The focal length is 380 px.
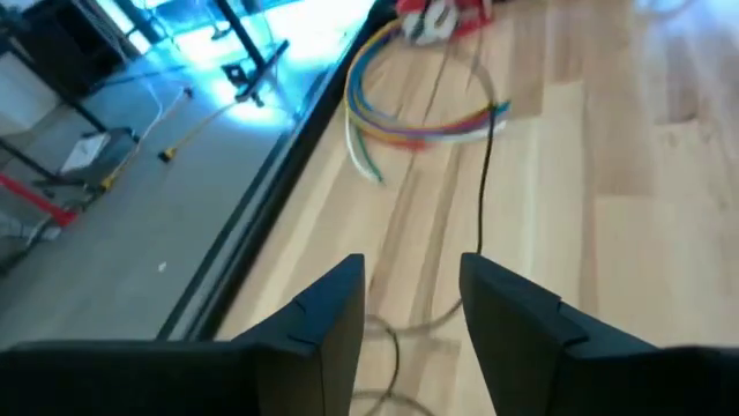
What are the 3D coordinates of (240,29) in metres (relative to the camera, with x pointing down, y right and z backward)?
(-1.337, -0.970, -2.725)

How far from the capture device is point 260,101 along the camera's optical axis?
2.586m

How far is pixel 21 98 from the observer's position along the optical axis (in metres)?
3.269

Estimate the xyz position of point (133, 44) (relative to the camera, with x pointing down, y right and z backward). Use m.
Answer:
(-1.733, -2.484, -3.836)

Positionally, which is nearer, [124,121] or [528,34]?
[528,34]

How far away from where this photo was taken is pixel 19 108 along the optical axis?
3.276 meters

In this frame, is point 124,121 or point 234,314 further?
point 124,121

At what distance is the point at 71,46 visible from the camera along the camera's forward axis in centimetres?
347.5

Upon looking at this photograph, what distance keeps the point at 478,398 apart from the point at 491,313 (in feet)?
0.642

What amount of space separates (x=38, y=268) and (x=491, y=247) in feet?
9.414

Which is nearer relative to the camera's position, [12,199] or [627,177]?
[627,177]

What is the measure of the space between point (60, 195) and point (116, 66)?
180.8cm

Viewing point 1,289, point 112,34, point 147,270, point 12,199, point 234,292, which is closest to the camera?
point 234,292

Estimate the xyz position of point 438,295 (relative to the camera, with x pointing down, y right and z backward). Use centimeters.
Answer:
(6.7, 5.2, -30.0)

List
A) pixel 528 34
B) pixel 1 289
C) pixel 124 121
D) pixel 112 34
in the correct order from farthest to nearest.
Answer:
pixel 112 34 > pixel 124 121 > pixel 1 289 > pixel 528 34

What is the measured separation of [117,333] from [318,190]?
168.3cm

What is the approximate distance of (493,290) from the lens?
8.0 cm

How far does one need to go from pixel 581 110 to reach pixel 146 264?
205.1 centimetres

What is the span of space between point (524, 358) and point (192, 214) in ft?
7.168

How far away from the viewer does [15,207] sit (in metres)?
2.563

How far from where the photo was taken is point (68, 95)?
2864 millimetres

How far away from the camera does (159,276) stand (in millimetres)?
1767

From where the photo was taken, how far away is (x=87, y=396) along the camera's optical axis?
36 mm
